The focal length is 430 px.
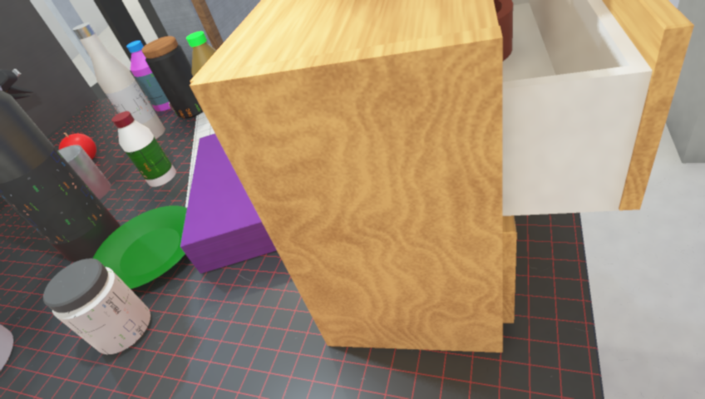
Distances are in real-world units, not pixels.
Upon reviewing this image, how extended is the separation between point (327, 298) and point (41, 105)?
39.62 inches

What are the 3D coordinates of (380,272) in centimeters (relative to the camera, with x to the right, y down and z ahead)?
(2.2, 5.7, 33.6)

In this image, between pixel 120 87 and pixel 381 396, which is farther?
pixel 120 87

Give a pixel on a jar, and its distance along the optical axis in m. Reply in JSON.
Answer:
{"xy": [97, 306], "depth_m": 0.446}

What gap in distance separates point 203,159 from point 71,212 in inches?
7.54

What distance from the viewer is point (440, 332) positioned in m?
0.38

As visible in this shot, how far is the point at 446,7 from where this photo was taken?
0.797 ft

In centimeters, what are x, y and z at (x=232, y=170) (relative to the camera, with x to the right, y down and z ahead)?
(-17.4, -4.1, 61.7)

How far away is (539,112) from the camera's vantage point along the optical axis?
0.806 feet

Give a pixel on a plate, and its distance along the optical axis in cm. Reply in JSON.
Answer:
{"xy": [145, 245], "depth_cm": 61.9}

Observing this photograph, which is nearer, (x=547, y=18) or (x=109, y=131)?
(x=547, y=18)

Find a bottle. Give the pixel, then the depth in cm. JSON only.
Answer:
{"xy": [118, 81], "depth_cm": 79.5}

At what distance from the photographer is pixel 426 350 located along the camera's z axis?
410 mm

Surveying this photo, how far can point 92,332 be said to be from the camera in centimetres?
45.9

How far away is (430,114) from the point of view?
23.2cm

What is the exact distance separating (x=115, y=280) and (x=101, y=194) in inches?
13.88

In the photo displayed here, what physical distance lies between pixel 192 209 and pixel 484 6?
0.46m

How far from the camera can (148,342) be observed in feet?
1.62

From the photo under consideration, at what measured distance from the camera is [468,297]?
1.116 ft

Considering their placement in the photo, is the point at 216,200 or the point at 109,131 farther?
the point at 109,131
